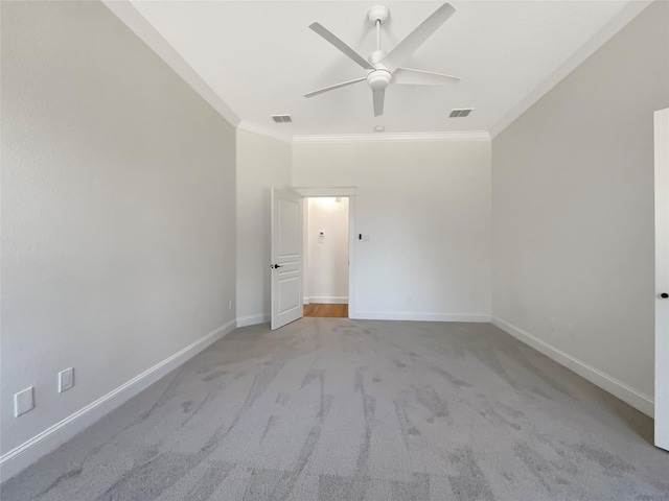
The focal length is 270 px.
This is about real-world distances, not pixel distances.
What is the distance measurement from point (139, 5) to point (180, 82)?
0.70 meters

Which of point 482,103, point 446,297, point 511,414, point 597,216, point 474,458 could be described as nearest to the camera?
point 474,458

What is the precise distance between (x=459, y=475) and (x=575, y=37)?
11.2ft

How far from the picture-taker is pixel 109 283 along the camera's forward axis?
1942 mm

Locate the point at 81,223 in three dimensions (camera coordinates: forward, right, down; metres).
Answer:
(1.73, -1.62, -0.17)

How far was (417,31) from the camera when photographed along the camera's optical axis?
70.4 inches

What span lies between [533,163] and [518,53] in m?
1.26

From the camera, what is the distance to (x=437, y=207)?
4348mm

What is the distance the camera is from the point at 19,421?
1.43 meters

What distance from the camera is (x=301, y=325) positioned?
4164mm

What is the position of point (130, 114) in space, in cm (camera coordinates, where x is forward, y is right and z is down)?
(210, -158, -106)

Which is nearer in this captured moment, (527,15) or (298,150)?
(527,15)

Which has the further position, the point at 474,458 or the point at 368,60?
the point at 368,60

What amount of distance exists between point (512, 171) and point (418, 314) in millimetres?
2455

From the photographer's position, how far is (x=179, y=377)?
8.05 feet

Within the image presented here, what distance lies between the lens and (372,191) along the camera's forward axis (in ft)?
14.6

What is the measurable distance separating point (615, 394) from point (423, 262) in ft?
8.29

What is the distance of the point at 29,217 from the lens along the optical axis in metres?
1.46

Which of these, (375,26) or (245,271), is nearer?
(375,26)

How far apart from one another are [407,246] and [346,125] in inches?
82.0

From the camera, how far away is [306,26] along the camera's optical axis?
86.6 inches

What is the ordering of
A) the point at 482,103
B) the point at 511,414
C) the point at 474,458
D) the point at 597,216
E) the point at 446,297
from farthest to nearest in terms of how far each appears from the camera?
the point at 446,297 > the point at 482,103 > the point at 597,216 > the point at 511,414 > the point at 474,458

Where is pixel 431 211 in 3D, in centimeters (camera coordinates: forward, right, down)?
(436, 155, -63)
